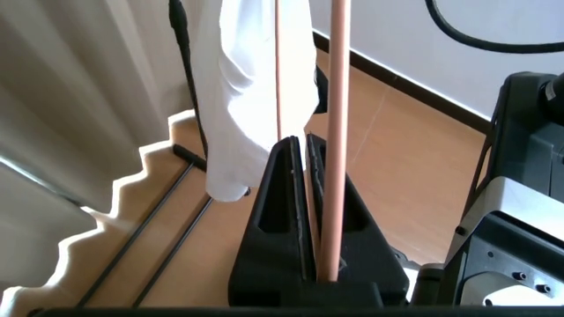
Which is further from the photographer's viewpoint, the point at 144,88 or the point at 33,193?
the point at 144,88

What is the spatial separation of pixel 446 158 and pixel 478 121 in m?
0.313

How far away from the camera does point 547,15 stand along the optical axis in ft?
3.611

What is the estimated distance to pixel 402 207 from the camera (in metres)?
1.330

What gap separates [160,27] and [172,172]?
23.95 inches

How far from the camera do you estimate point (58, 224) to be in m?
0.964

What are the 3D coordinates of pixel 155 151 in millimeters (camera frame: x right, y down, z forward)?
(-566, -30, 1318)

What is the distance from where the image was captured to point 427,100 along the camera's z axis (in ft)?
5.345

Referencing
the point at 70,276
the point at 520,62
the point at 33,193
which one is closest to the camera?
the point at 33,193

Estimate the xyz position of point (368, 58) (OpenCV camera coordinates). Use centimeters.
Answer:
(51.3, -57.1, 164.0)

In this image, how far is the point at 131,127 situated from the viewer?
1110mm

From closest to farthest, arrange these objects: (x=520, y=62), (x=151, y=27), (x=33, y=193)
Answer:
1. (x=33, y=193)
2. (x=151, y=27)
3. (x=520, y=62)

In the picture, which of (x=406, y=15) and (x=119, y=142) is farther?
(x=406, y=15)

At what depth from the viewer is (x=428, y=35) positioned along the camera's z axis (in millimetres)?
1382

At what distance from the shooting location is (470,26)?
1258 millimetres

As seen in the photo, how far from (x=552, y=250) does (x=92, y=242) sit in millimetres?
1331

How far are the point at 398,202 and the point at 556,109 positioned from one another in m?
1.003

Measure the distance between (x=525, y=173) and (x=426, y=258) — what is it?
1.003 metres

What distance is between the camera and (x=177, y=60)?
1089 millimetres

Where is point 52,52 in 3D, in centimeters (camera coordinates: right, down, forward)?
(-51.8, -24.2, 65.3)

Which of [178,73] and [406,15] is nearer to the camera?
[178,73]

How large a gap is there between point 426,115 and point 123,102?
148.7 centimetres

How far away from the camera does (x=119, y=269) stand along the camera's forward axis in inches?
42.62
